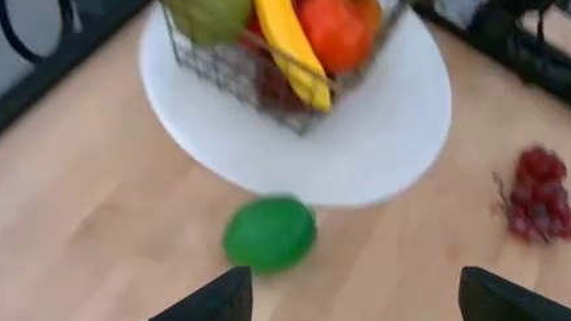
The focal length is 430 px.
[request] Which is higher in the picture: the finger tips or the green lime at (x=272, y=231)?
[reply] the green lime at (x=272, y=231)
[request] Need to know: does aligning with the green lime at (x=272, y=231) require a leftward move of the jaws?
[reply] yes
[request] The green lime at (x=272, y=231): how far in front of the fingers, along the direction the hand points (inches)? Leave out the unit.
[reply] 9
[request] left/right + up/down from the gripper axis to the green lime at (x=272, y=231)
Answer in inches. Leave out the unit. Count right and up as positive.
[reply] (-2, -3)
